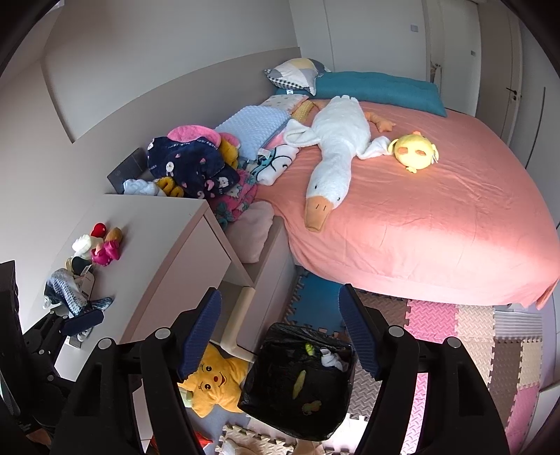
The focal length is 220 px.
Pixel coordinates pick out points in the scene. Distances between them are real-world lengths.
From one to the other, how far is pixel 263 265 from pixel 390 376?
2.004 feet

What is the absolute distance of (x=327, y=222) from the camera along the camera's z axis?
0.694m

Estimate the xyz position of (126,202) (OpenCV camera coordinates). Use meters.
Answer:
(-0.383, -0.082, 0.434)

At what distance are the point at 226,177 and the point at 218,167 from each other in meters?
0.046

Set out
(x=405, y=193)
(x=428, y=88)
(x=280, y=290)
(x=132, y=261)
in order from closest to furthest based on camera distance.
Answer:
(x=132, y=261) → (x=405, y=193) → (x=280, y=290) → (x=428, y=88)

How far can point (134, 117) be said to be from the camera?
560mm

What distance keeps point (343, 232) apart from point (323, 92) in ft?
4.224

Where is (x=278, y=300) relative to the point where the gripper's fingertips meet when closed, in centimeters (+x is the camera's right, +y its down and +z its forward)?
(-0.6, 22.4, 70.7)

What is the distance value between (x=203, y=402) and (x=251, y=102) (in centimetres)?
169.1

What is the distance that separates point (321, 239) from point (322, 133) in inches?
17.61

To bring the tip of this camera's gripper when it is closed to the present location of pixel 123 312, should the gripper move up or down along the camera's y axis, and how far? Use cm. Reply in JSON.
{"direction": "down", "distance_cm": 7.7}

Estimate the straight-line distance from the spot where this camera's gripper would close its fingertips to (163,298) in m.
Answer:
0.255

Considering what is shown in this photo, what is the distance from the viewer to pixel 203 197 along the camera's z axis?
1.962 feet

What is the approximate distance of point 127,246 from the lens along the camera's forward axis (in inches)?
12.90

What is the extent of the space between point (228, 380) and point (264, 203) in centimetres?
73.2

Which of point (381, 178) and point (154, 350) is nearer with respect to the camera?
point (154, 350)

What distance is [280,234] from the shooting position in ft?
2.443

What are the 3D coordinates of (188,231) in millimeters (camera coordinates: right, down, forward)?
(-151, -7, 335)

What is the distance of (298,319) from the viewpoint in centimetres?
93.1

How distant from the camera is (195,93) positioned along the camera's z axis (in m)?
0.796

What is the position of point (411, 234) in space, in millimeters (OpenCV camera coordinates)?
(429, -3, 606)

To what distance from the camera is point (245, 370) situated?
808 mm

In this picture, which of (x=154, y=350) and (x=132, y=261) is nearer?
(x=154, y=350)

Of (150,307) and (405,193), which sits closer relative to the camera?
(150,307)

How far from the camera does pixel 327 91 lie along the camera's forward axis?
1.353 meters

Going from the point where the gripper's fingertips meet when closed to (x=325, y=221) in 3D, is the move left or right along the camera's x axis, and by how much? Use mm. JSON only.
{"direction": "right", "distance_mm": 149}

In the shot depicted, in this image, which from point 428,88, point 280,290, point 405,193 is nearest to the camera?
point 405,193
